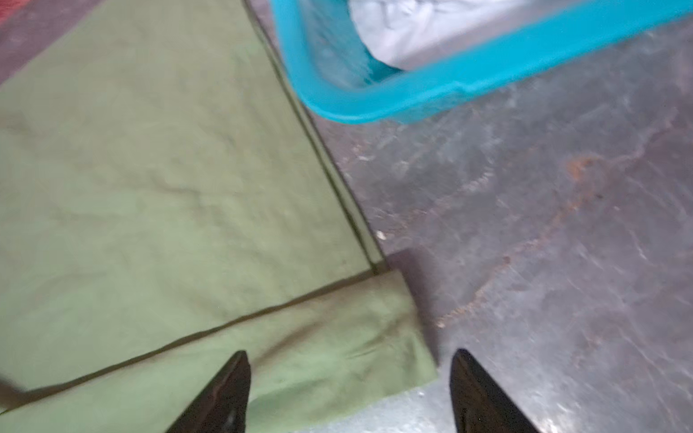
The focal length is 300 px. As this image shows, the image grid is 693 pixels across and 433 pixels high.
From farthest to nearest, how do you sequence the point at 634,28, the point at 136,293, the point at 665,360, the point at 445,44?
1. the point at 136,293
2. the point at 445,44
3. the point at 665,360
4. the point at 634,28

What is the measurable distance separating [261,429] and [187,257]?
0.13 m

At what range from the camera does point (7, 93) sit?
13.83 inches

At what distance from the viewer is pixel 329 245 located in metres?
0.22

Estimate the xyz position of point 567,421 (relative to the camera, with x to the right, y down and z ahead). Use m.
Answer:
(0.121, 0.104, 0.172)

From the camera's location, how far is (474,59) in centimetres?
10.6

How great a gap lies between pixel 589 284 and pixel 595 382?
4.8 cm

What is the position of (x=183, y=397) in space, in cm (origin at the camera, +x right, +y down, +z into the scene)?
(-12.3, 12.7, 23.6)

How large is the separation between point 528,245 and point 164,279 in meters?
0.27

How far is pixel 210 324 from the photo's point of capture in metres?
0.24

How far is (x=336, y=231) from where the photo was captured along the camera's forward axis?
0.22 m

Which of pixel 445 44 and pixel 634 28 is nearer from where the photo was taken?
pixel 634 28

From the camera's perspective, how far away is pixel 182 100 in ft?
0.91

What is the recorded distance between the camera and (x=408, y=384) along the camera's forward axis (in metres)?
0.20

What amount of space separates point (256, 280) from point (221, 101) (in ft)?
0.49

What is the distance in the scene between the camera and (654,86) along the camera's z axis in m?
0.18

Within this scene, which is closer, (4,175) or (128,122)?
(128,122)
